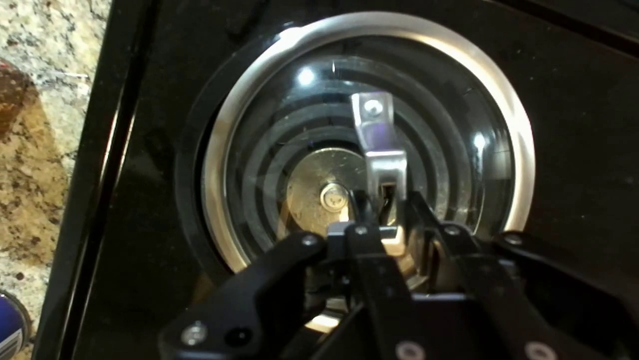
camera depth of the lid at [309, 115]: 8 inches.
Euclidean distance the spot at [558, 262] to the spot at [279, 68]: 6 inches.
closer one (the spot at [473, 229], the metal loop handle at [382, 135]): The metal loop handle at [382, 135].
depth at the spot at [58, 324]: 9 inches.
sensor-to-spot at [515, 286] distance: 4 inches.
